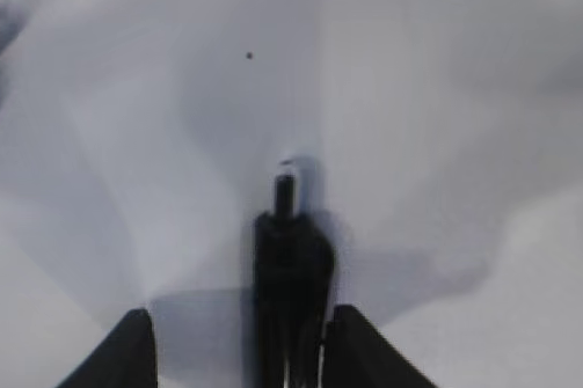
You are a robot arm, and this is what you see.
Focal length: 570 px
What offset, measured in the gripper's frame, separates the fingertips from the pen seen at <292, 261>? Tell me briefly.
About 1.1 cm right, 1.9 cm up and 0.6 cm back.
